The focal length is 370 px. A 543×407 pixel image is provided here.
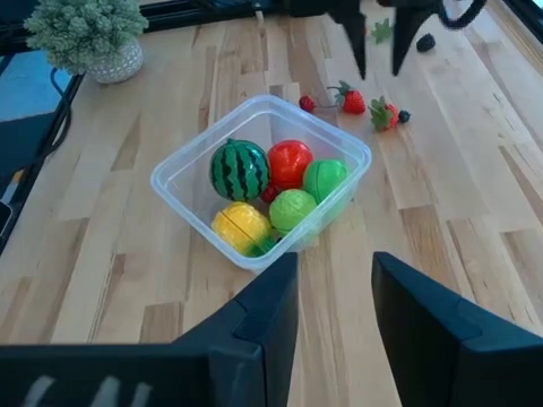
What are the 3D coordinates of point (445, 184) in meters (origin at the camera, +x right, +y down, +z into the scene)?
(0.193, -0.021, 0.398)

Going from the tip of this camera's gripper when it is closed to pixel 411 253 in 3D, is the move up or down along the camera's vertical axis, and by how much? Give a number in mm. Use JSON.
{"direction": "down", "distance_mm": 31}

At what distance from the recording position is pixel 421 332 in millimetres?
70

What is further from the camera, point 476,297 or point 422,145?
point 422,145

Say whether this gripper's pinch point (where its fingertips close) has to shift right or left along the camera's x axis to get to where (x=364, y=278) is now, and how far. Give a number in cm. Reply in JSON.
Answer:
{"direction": "right", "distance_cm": 6.9}

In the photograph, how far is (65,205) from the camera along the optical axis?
48.7cm

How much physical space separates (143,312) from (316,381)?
0.180 metres

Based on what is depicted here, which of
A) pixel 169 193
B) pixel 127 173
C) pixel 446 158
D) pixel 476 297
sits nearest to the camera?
pixel 476 297

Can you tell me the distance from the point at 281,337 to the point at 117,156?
1.667ft

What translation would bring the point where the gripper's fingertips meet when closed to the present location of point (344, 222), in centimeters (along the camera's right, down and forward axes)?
(5.7, 0.1, 28.6)

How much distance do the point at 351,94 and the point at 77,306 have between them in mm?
406

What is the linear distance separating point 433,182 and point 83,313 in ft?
1.281

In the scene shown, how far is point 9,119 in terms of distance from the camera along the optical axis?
63.8 cm

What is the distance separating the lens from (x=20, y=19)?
2.794ft

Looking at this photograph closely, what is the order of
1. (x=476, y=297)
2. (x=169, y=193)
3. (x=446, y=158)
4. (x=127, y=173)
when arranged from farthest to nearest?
1. (x=127, y=173)
2. (x=446, y=158)
3. (x=169, y=193)
4. (x=476, y=297)

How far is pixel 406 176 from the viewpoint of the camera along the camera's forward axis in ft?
1.360

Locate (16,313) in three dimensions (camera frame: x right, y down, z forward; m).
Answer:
(-0.257, 0.112, 0.400)

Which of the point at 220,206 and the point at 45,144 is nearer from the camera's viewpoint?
the point at 220,206

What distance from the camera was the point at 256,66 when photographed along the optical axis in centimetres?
61.1

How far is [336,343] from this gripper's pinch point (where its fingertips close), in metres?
0.239

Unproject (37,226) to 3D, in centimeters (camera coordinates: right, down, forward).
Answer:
(-27.8, 2.8, 47.3)

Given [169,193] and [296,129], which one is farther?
[296,129]

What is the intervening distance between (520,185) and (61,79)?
73.5cm

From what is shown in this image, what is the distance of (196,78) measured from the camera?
61.8 cm

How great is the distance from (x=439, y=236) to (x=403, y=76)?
0.276 m

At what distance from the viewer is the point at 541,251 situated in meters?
0.332

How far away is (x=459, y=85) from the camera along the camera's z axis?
19.47 inches
